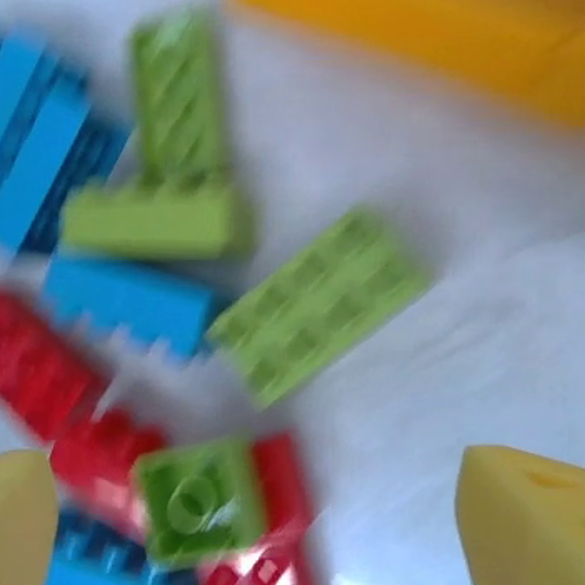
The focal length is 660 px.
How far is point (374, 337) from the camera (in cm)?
22.2
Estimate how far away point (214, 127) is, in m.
0.237
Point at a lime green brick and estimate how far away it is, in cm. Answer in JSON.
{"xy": [354, 279], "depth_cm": 19.7}
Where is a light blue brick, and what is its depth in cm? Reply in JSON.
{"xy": [160, 307], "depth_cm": 21.7}
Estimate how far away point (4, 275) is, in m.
0.279
